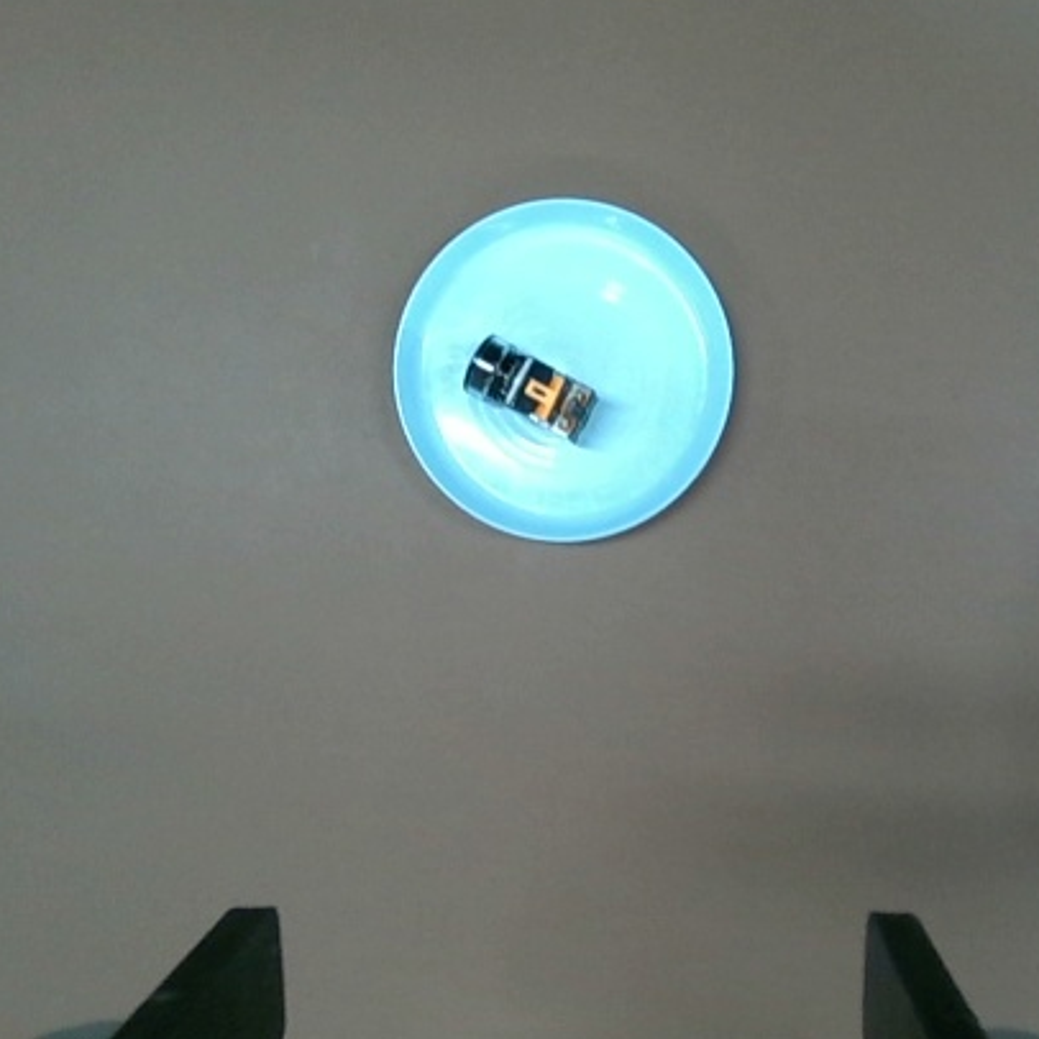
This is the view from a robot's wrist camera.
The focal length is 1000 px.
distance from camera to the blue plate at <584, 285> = 55.0 centimeters
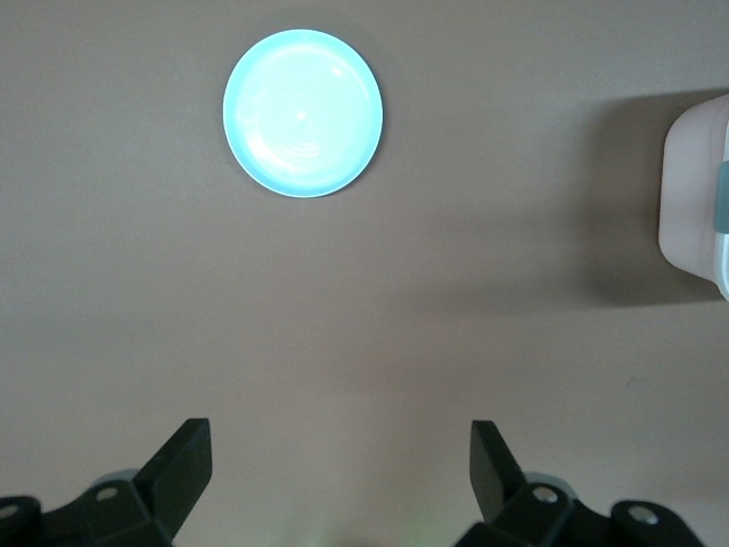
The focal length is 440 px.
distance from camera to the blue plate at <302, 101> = 51.9 centimeters
